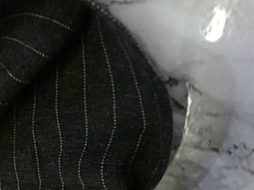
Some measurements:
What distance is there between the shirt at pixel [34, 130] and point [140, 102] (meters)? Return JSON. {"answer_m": 0.05}
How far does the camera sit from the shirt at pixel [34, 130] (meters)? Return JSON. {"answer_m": 0.11}
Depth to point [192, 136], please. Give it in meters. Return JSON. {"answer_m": 0.10}
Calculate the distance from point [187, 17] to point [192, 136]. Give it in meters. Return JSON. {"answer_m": 0.04}
